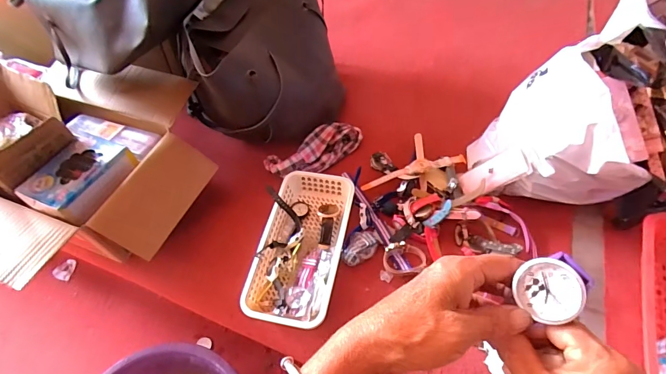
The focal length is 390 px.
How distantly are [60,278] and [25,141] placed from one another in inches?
15.33

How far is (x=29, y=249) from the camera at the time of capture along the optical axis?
0.564 metres

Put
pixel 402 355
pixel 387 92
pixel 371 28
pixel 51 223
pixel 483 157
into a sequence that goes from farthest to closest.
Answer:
pixel 371 28 → pixel 387 92 → pixel 483 157 → pixel 51 223 → pixel 402 355

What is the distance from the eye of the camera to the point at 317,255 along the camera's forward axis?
0.630m

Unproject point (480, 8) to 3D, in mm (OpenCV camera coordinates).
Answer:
(427, -518, 1118)

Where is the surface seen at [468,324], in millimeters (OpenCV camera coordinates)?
(81, 82, 230)

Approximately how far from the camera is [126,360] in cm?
64.8

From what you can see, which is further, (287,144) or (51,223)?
(287,144)

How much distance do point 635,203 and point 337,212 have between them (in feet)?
1.418

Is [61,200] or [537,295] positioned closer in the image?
[537,295]

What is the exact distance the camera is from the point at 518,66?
90.5cm

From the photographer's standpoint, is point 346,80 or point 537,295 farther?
point 346,80

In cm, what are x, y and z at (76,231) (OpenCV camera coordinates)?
(-39.1, 6.8, 58.8)

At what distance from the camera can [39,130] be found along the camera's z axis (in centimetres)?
64.5

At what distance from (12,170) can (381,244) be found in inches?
24.10

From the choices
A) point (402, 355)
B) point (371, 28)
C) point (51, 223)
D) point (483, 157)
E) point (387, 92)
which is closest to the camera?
point (402, 355)

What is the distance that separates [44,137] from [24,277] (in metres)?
0.248

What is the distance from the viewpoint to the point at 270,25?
2.474ft

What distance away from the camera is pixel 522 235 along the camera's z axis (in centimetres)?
65.2

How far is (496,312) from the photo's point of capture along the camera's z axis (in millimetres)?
244

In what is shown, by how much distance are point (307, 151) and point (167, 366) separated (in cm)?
46.4

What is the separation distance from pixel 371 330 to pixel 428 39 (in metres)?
0.953

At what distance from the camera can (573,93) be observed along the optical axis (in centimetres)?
52.9
